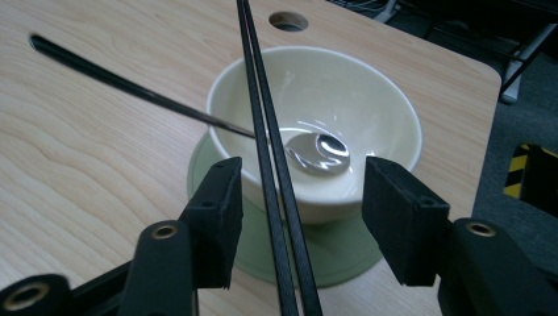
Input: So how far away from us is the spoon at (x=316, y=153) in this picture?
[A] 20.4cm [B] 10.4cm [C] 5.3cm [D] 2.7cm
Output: [A]
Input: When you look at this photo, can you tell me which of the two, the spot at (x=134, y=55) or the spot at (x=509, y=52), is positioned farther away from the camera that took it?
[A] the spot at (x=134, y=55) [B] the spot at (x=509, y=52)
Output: [B]
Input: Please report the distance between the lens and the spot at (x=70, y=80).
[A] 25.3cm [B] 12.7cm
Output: [A]
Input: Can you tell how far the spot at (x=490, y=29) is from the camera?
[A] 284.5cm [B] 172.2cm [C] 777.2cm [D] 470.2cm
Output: [B]
